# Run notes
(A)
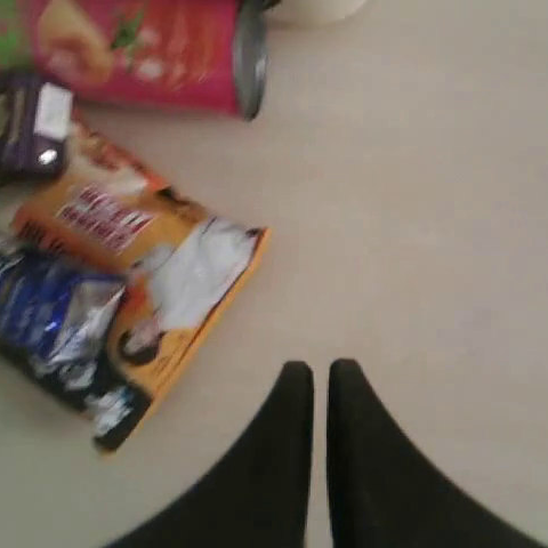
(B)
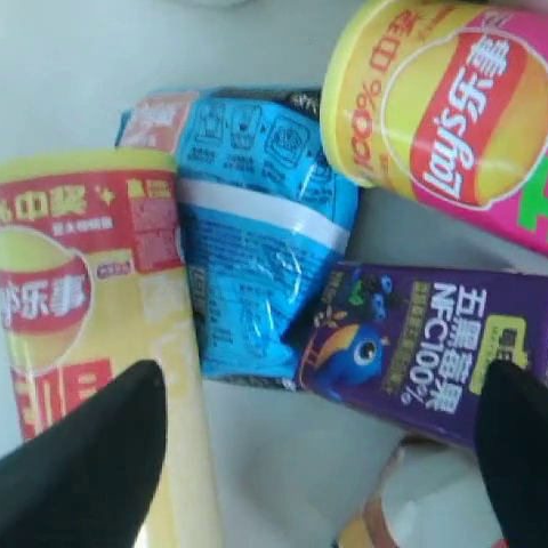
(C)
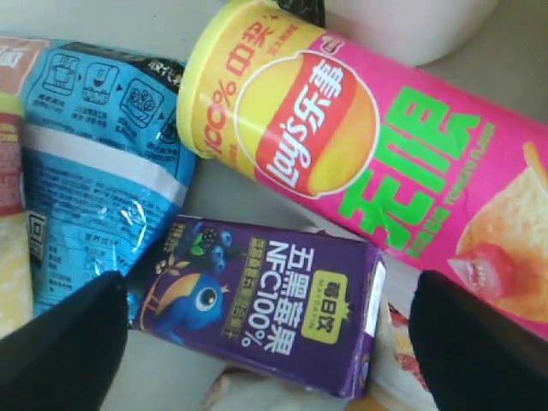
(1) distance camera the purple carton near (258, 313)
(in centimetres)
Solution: 14.7
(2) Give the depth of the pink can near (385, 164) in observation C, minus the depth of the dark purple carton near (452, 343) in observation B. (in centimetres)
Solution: -2.5
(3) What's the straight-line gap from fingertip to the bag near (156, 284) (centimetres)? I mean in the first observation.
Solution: 19.0
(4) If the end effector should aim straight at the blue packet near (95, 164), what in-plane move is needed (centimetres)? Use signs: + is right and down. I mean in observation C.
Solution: -7.0, -2.1
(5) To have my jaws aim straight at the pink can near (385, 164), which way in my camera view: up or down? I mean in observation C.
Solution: up
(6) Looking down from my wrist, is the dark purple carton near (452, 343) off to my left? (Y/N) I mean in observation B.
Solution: N
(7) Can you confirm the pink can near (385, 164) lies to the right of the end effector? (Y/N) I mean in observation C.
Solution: Y
